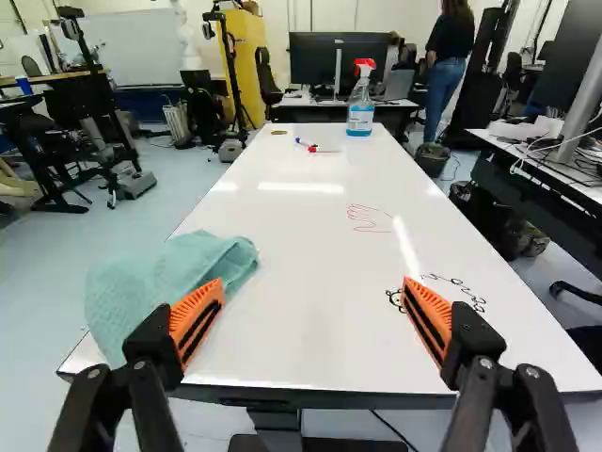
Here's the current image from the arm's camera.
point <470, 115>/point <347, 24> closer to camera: Point <470, 115>.
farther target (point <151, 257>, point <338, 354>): Point <151, 257>.
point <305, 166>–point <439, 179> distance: 2.30m.
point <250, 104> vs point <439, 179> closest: Point <439, 179>.
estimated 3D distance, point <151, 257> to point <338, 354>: 0.27m.
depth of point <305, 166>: 0.71m.
